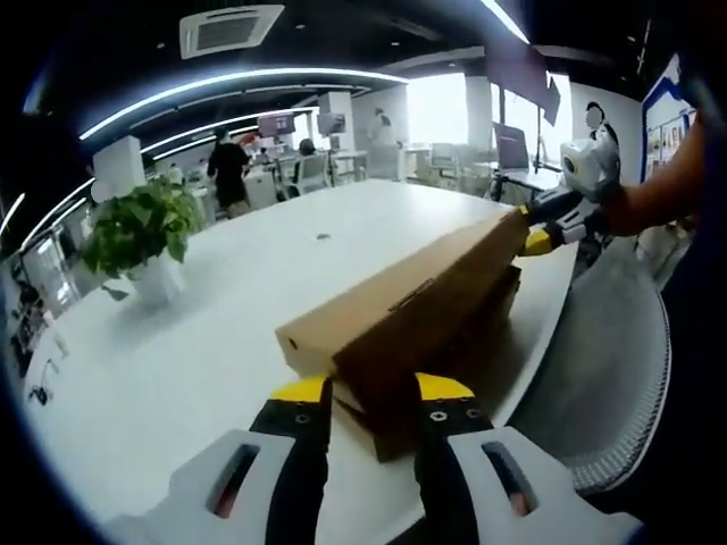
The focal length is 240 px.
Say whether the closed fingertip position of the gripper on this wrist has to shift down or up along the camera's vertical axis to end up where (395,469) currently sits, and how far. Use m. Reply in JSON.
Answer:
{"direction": "down", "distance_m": 0.146}

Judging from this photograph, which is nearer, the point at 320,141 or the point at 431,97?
the point at 320,141

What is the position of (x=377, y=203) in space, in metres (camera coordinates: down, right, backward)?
(-0.266, 0.021, -0.931)

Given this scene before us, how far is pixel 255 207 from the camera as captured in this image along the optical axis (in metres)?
2.851

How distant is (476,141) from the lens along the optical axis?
415.5cm

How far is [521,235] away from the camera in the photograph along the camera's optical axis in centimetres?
25.0

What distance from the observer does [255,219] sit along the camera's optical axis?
91.9cm

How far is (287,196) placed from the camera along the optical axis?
2.846 meters

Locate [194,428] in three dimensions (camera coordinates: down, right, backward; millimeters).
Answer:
(206, -232, -195)

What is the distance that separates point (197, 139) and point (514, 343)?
700.7 cm

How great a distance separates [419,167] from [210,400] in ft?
17.485

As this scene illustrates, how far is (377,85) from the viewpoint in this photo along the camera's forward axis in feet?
16.552

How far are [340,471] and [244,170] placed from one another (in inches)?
121.90

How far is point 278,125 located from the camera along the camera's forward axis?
9.398 feet

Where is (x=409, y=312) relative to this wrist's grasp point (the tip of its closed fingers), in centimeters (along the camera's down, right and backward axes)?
(-2.8, 2.2, -0.2)

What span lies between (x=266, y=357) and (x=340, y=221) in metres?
0.544

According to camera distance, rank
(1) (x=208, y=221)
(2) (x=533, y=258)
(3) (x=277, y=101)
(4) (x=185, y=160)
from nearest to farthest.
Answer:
1. (2) (x=533, y=258)
2. (1) (x=208, y=221)
3. (4) (x=185, y=160)
4. (3) (x=277, y=101)

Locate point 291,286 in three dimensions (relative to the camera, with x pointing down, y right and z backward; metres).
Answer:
(0.032, -0.164, -0.468)

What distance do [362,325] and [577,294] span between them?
457mm

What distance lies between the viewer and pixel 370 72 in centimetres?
398.5

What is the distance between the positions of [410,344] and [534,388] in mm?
252

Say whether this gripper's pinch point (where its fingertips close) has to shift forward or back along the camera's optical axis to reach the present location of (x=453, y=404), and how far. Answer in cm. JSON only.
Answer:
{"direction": "back", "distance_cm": 4.4}

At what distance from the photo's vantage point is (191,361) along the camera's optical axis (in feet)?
0.962

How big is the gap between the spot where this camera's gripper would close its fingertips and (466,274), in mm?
93

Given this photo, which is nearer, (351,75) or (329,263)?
(329,263)

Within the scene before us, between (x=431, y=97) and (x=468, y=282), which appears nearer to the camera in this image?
(x=468, y=282)

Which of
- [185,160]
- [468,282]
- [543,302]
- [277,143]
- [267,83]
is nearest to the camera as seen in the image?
[468,282]
